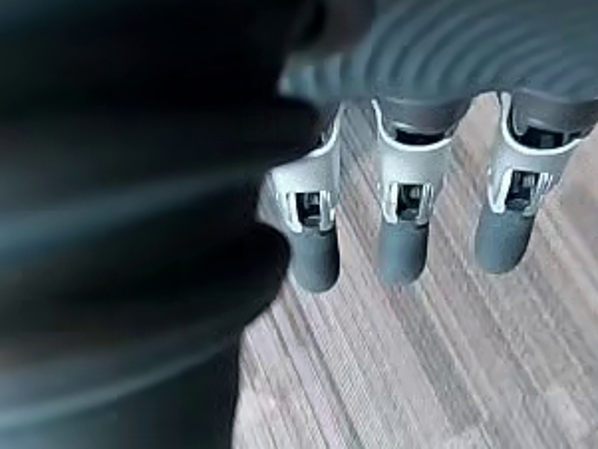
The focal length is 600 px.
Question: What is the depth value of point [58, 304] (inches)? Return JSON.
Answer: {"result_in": 2.2}

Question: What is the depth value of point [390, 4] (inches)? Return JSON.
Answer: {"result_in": 3.0}

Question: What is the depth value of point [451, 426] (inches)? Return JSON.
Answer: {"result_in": 22.5}

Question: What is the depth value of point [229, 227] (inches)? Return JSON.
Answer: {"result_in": 2.6}

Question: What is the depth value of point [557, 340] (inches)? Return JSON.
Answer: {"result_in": 21.5}

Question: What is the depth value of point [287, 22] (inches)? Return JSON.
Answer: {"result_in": 2.4}

